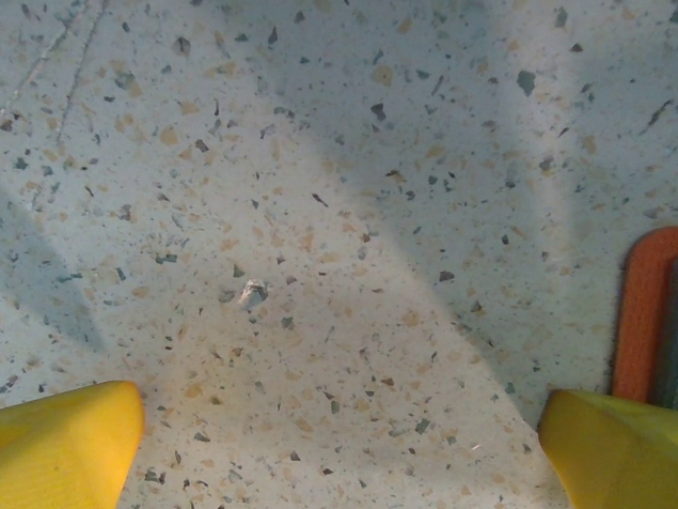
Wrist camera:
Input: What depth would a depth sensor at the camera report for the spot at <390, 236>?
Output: ~8.6 centimetres.
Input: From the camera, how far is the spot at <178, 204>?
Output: ~8.9 centimetres.
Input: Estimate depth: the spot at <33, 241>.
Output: ~9.4 centimetres.
